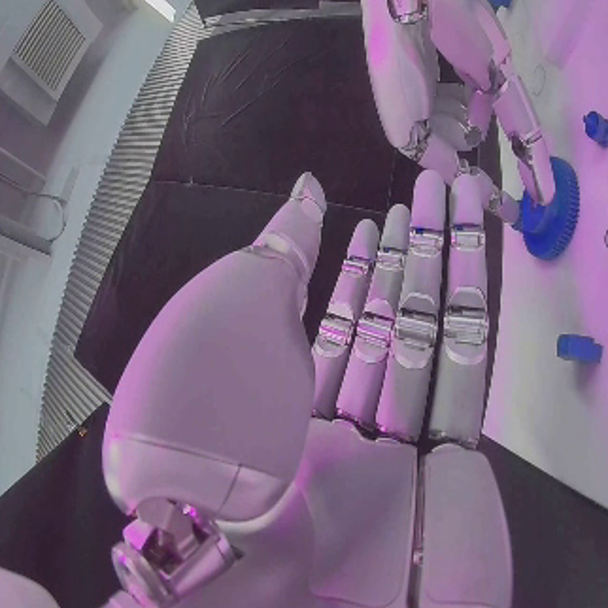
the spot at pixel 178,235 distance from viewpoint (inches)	34.2
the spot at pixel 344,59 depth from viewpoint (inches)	31.8
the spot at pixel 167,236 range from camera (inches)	34.6
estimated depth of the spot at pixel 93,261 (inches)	39.6
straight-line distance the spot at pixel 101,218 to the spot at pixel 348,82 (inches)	51.2
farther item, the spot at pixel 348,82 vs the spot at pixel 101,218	spot at pixel 101,218
